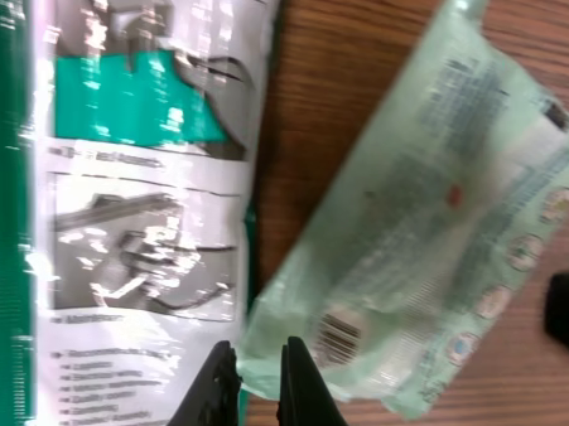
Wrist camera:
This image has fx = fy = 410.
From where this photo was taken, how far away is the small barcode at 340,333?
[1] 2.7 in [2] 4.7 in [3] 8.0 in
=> [2] 4.7 in
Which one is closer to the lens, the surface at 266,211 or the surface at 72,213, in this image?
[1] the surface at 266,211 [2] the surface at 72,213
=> [2] the surface at 72,213
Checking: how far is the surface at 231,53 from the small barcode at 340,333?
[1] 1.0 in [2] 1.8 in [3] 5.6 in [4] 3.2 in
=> [4] 3.2 in
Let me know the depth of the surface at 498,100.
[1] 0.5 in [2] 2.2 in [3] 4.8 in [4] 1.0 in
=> [3] 4.8 in
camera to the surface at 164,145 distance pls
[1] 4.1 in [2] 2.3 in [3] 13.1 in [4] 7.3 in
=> [1] 4.1 in
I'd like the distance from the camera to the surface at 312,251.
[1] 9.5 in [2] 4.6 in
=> [2] 4.6 in
